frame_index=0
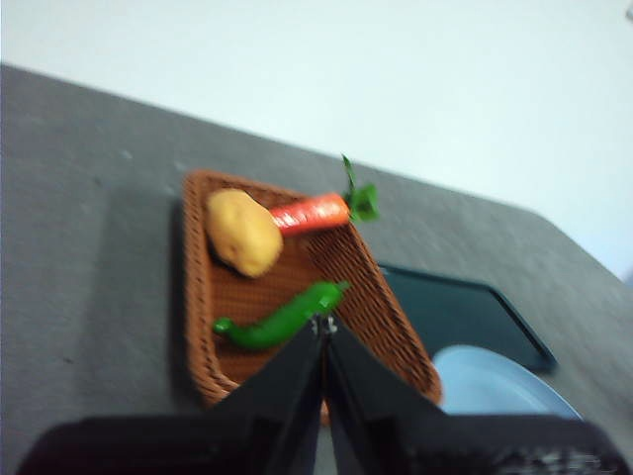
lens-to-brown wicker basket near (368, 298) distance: 17 in
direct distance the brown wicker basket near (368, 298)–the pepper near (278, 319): 4 in
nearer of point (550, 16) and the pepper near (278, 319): the pepper near (278, 319)
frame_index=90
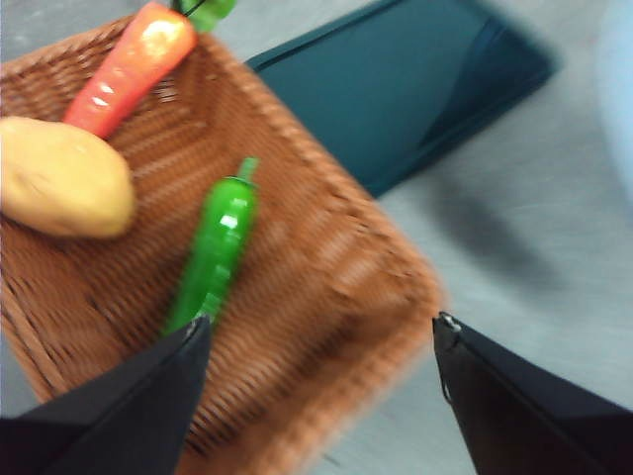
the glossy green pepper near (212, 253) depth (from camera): 11 in
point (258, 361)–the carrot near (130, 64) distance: 9 in
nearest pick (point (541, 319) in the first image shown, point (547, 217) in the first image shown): point (541, 319) in the first image shown
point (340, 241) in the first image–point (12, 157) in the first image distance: 14 in
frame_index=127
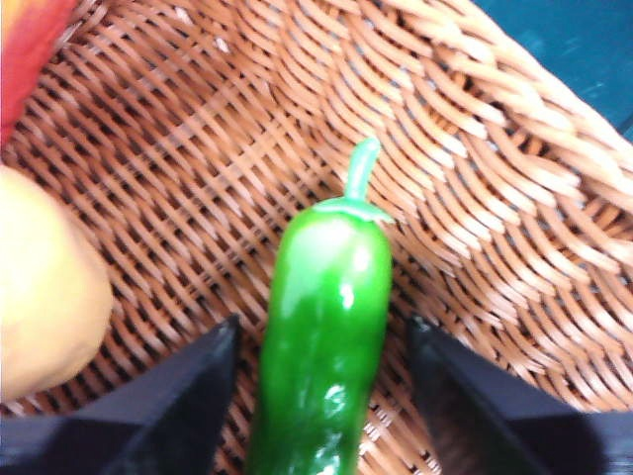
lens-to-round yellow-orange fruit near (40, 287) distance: 4 in
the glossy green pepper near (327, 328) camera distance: 4 in
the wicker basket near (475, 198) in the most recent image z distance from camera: 5 in
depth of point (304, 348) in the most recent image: 4 in
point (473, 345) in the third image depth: 6 in
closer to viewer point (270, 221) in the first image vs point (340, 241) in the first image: point (270, 221) in the first image
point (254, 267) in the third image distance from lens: 6 in
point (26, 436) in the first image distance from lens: 10 in
